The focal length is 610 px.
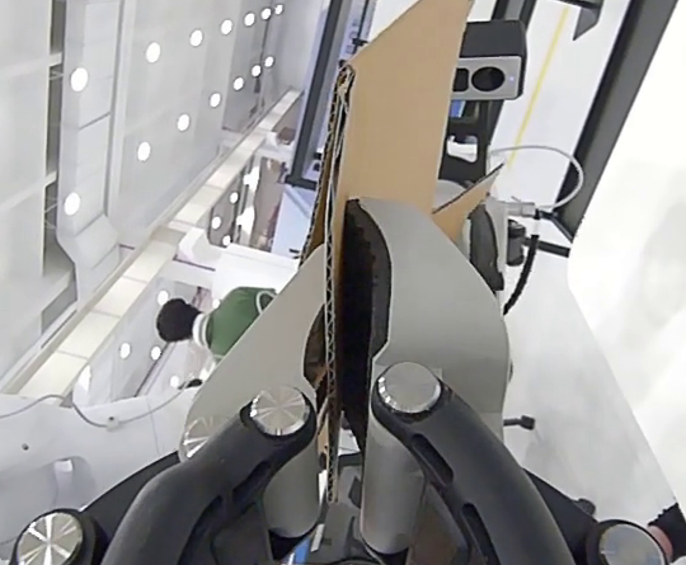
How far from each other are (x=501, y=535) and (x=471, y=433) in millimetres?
14

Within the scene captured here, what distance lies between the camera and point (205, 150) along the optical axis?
617.5 cm

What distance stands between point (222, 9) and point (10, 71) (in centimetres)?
263.9

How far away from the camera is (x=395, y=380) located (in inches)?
3.44

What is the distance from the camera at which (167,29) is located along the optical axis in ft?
17.629

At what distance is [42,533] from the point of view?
0.255 feet

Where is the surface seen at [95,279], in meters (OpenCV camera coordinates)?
(-2.247, -0.023, 5.463)

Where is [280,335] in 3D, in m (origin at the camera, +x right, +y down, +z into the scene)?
(-0.012, 0.009, 0.105)

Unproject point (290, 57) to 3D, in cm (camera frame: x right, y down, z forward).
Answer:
(-63.4, -228.9, 609.6)

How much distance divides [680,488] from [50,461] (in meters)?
0.489

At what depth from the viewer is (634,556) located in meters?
0.073

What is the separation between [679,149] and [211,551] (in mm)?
547

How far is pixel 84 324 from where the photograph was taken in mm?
5117

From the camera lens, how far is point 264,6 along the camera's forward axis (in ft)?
19.416

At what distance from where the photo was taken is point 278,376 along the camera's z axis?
9.7cm

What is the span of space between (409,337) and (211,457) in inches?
1.35

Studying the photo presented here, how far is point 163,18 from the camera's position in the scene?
5.285m

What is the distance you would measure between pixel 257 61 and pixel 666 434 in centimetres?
622.7
